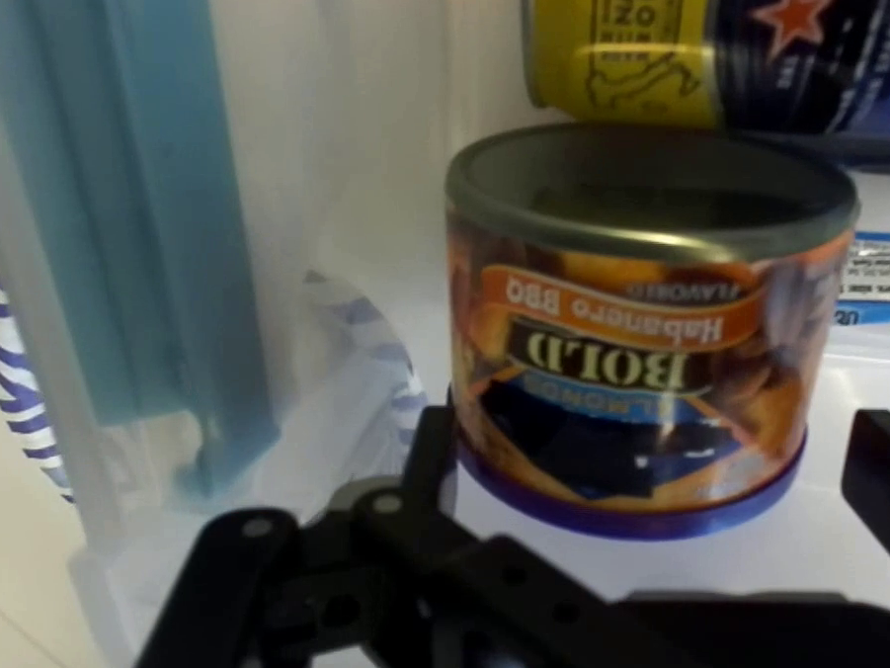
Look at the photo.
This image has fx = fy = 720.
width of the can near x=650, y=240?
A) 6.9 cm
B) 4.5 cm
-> A
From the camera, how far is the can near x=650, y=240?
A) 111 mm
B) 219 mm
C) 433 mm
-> A
